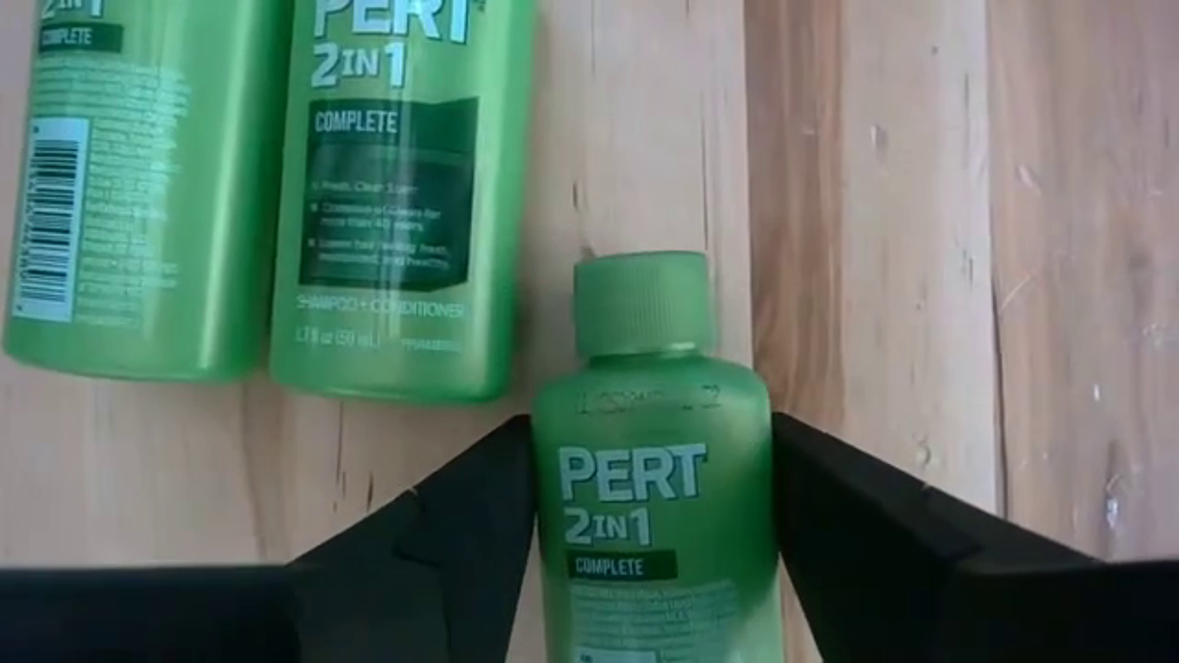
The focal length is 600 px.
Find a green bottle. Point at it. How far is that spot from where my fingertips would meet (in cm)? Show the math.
Where the fingertips would meet: at (660, 433), depth ≈ 10.9 cm
Green bottle: at (649, 424), depth ≈ 8.3 cm
Ahead = object depth - fingertip depth = 8.3 - 10.9 = -2.6 cm
Right of the fingertips ≈ -0.4 cm
Down from the fingertips ≈ -0.6 cm
Straight-line distance = √(ahead² + right² + down²) = √((-2.6)² + (-0.4)² + (-0.6)²) = 2.7 cm
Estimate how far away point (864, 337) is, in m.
0.107
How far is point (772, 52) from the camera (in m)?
0.107
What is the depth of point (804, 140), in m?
0.107
